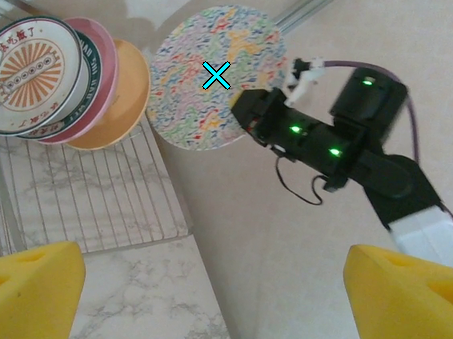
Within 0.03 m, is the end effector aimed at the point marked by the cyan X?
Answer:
Nope.
